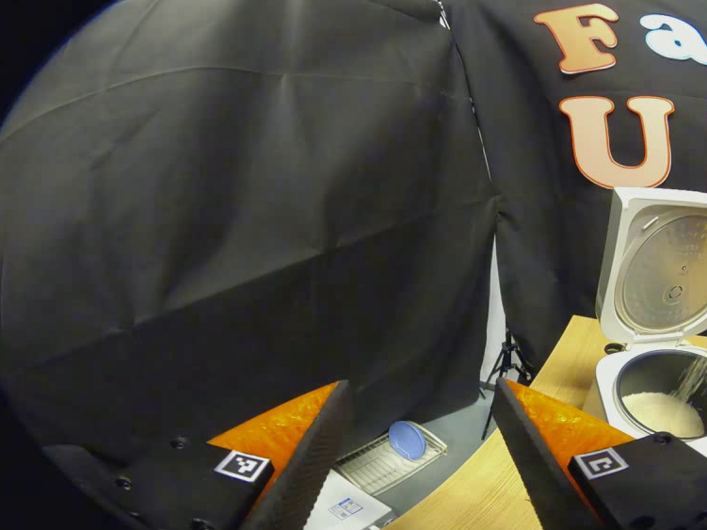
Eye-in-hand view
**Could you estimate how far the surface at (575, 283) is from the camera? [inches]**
about 30.1 in

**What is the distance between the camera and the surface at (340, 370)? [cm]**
about 60.7 cm

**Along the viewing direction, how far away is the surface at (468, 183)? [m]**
about 0.817 m

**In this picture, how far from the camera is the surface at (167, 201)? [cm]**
about 36.1 cm

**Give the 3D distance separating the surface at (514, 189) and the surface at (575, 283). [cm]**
about 40.8 cm

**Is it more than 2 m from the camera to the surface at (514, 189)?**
nope

